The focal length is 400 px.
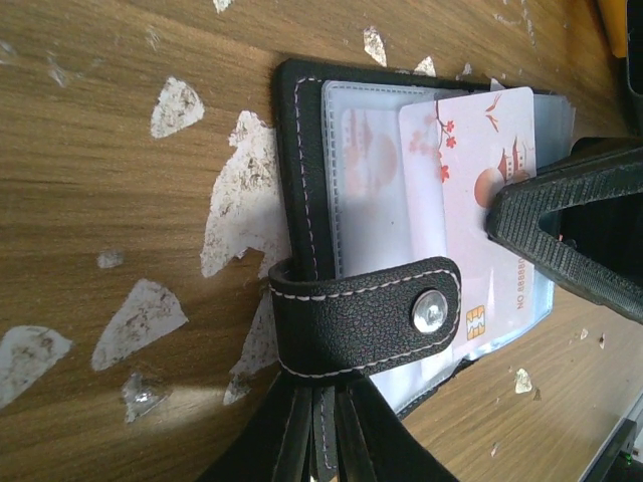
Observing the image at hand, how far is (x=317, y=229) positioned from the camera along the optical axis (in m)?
0.089

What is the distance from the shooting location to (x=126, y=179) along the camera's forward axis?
0.215ft

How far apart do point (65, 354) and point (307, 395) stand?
44 millimetres

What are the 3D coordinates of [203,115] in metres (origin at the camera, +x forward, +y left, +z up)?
(0.073, 0.022, 0.024)

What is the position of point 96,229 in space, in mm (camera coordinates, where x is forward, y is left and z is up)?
(64, 36, 3)

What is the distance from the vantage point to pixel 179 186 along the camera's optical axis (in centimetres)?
7.2

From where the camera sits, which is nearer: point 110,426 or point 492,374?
point 110,426

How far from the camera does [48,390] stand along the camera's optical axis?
0.203 feet

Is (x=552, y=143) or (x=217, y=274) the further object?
(x=552, y=143)

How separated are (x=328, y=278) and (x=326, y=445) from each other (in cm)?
3.7

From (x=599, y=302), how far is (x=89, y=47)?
16.5cm

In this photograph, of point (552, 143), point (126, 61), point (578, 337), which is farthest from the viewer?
point (578, 337)

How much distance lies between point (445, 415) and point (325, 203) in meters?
0.111

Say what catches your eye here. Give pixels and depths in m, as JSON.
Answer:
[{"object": "red-and-white credit card", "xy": [457, 171], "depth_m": 0.117}]

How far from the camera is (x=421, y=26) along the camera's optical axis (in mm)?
112

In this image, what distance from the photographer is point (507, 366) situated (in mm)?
191

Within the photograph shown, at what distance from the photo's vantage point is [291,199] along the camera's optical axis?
0.086 m

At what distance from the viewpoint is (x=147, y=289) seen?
0.231 feet
